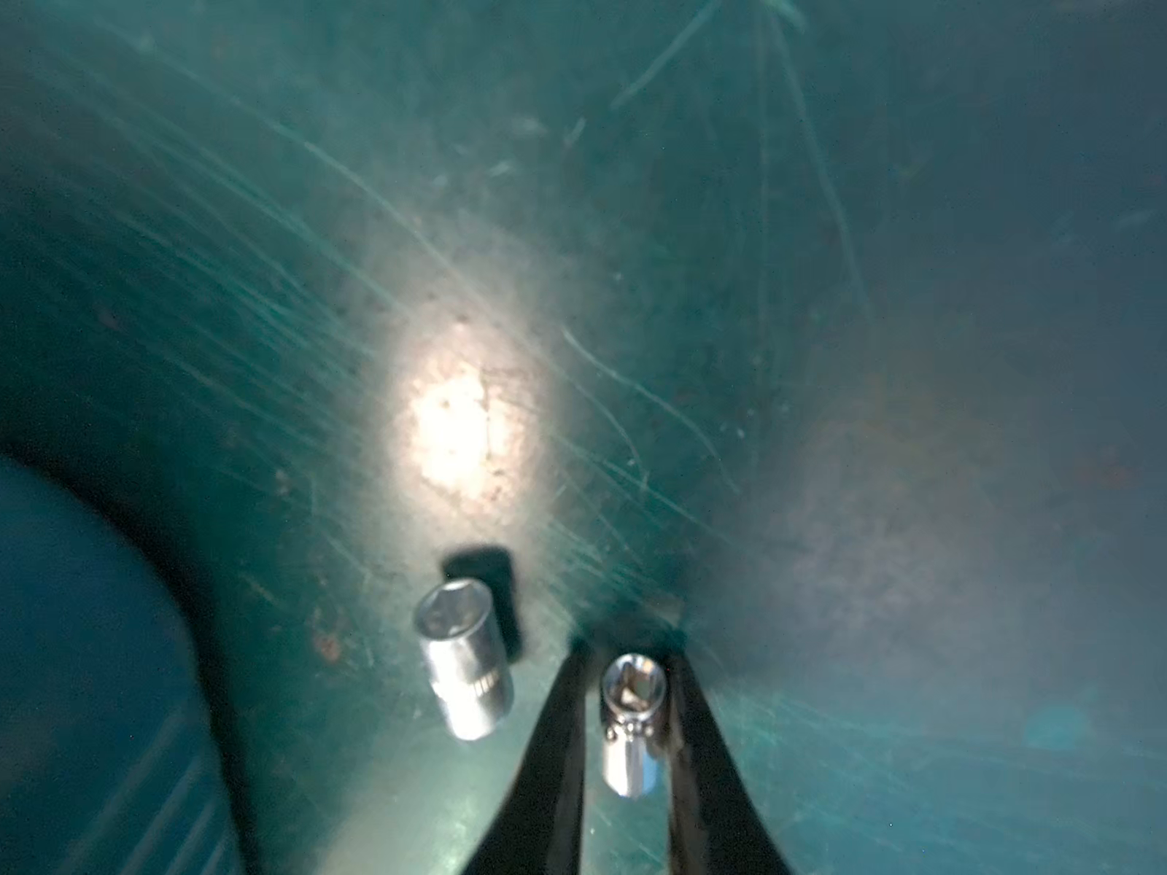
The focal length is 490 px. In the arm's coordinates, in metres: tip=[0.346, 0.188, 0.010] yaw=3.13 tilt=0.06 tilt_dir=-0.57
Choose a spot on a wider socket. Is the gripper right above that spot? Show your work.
Wider socket: at (462, 665)
Spot straight below the gripper: (606, 704)
Error right in the picture ≈ -0.022 m
Error up in the picture ≈ 0.022 m
Picture right, in the arm's axes = (cos(yaw), sin(yaw)) = (cos(3.13), sin(3.13)) = (-1.000, 0.012)
Picture up, in the arm's axes = (-sin(yaw), cos(yaw)) = (-0.012, -1.000)
Move = error right × picture right + error up × picture up = -0.022 × (-1.000, 0.012) + 0.022 × (-0.012, -1.000) = (0.022, -0.022) m
Target = tip + move = (0.346, 0.188) + (0.022, -0.022) = (0.368, 0.166) m
Length of the move = √(0.022² + (-0.022)²) = 0.031 m
Lined up (within 0.02 m)? 0.031 ≥ 0.02, so no
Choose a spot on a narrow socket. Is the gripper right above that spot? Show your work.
Narrow socket: at (630, 720)
Spot straight below the gripper: (606, 704)
Error right in the picture ≈ 0.004 m
Error up in the picture ≈ 0.008 m (as if seen from straight overhead; perspective puts the point's pixel below the landing spot)
Picture right, in the arm's axes = (cos(yaw), sin(yaw)) = (cos(3.13), sin(3.13)) = (-1.000, 0.012)
Picture up, in the arm's axes = (-sin(yaw), cos(yaw)) = (-0.012, -1.000)
Move = error right × picture right + error up × picture up = 0.004 × (-1.000, 0.012) + 0.008 × (-0.012, -1.000) = (-0.004, -0.008) m
Target = tip + move = (0.346, 0.188) + (-0.004, -0.008) = (0.342, 0.180) m
Length of the move = √((-0.004)² + (-0.008)²) = 0.009 m
Lined up (within 0.02 m)? 0.009 < 0.02, so yes
